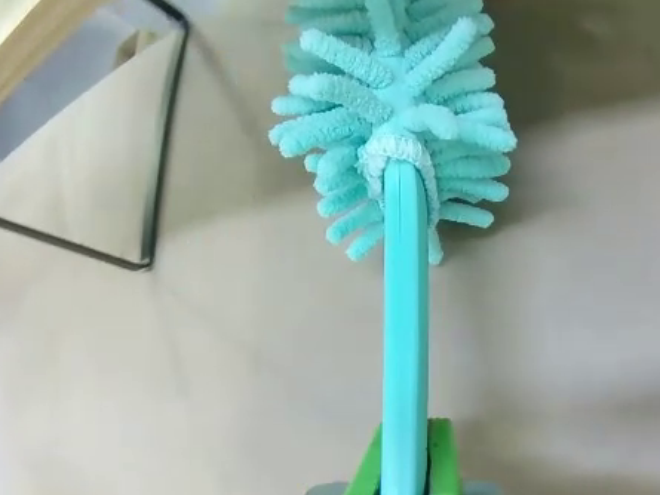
1. Given the surface at (298, 234) and the surface at (113, 248), return the one closer to the camera. Reply in plain English.
The surface at (298, 234) is nearer the lens.
2. Given the surface at (150, 60) and the surface at (654, 396), return the one closer to the camera. Reply in plain English.
The surface at (654, 396) is nearer the lens.
3. Given the surface at (134, 483) and the surface at (272, 479), return the one closer to the camera. Reply in plain English.
The surface at (272, 479) is nearer the lens.
4. For this image, is the surface at (200, 120) less than 500 millimeters away from the camera?
yes
5. What is the Euclidean distance between the surface at (113, 248) and the surface at (272, 479)? A rough figure will do. Reply in plain English.
208 millimeters
6. Can you estimate how far the surface at (298, 234) is from the surface at (200, 120)? A rough figure will do. Reply in plain English.
Straight line: 130 millimeters.
